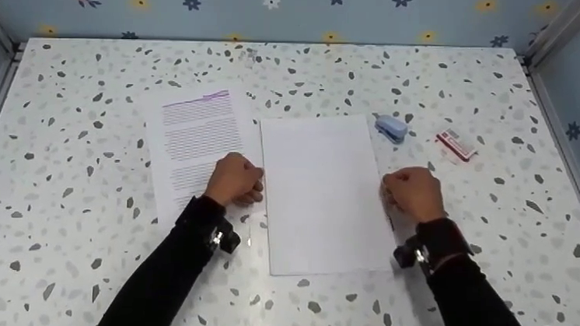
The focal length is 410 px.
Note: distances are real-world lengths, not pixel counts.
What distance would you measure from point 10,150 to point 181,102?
336mm

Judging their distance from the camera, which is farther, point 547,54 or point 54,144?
point 547,54

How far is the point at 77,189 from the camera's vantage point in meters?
0.710

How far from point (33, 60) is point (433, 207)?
83.8 centimetres

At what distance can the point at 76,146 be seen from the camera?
0.746 m

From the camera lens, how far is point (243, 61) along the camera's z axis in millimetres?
875

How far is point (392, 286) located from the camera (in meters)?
0.702

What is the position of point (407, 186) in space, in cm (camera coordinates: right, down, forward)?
(18.7, 3.5, 69.3)

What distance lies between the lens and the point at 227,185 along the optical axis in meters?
0.632

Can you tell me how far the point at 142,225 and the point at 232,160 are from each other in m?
0.193

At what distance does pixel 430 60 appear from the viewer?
0.931 m

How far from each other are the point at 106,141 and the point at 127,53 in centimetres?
22.4

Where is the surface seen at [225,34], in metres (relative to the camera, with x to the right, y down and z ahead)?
(-0.145, -0.289, 0.883)

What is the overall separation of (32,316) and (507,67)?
1.033 meters

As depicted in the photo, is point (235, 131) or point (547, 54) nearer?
point (235, 131)

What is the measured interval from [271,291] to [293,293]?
35 mm

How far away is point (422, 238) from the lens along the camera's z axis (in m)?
0.636

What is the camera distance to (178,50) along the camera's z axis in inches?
34.32

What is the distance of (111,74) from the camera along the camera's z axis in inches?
32.53

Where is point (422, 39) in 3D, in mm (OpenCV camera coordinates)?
(293, -279, 933)
